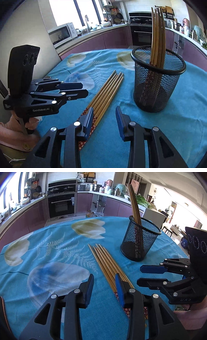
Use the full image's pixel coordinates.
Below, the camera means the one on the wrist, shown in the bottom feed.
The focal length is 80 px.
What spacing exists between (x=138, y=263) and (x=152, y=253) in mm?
93

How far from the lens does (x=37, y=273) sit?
12.7 centimetres

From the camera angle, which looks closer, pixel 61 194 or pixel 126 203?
pixel 126 203

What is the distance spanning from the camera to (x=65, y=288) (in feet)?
0.414

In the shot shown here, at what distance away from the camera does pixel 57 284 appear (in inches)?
5.02

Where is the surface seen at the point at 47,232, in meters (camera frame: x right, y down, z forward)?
(-0.191, -0.079, 0.210)

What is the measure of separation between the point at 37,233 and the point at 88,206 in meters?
2.310

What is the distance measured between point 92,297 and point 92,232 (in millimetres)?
205

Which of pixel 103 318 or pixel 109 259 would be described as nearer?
pixel 103 318

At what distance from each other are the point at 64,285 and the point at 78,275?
0.035 m

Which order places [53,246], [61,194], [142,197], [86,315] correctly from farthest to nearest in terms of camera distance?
[61,194] → [142,197] → [53,246] → [86,315]

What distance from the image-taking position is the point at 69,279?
0.460 ft

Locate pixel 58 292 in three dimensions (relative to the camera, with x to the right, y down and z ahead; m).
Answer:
(-0.084, 0.068, 0.117)

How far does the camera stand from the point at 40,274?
0.129 m

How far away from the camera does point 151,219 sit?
73.5 centimetres

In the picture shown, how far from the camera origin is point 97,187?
1459mm

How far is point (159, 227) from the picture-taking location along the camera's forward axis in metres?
0.948
